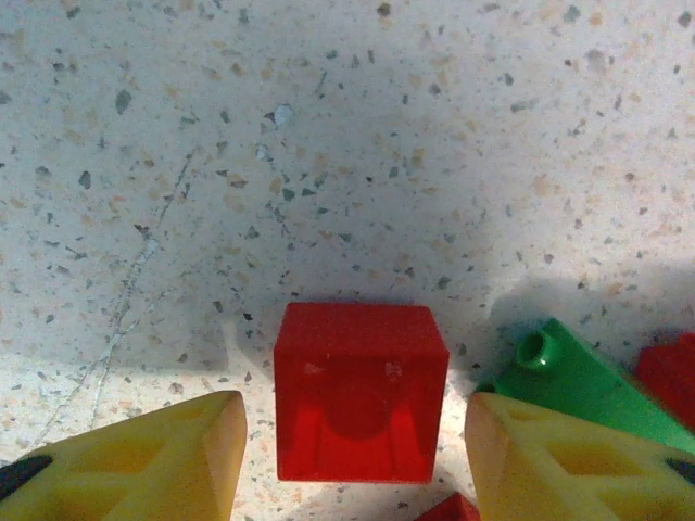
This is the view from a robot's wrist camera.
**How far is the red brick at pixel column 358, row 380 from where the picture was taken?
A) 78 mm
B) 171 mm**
A) 78 mm

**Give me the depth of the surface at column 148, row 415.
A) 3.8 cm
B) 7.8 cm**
B) 7.8 cm

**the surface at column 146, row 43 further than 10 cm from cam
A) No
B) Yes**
A) No

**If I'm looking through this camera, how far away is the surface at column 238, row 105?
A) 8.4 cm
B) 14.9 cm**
A) 8.4 cm

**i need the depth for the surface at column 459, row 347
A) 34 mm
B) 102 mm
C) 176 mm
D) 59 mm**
B) 102 mm

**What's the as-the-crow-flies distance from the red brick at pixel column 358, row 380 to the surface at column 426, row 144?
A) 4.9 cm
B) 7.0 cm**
A) 4.9 cm

